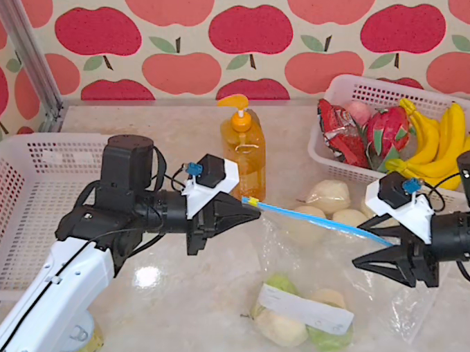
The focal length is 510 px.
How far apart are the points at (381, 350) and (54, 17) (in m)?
0.932
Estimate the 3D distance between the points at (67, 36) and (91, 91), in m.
0.166
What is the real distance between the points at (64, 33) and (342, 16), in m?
0.613
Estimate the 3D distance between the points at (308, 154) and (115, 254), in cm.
51.8
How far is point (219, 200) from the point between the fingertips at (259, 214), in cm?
6.8
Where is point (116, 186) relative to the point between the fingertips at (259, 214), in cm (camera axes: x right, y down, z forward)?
-17.2, -4.7, -9.9
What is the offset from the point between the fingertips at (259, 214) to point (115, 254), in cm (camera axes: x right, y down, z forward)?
-15.9, 2.6, -14.6
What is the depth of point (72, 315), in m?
0.505
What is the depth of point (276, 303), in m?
0.737
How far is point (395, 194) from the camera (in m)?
0.566
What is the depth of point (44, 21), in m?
1.095
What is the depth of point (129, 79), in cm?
122.3
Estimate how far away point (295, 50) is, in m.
1.164
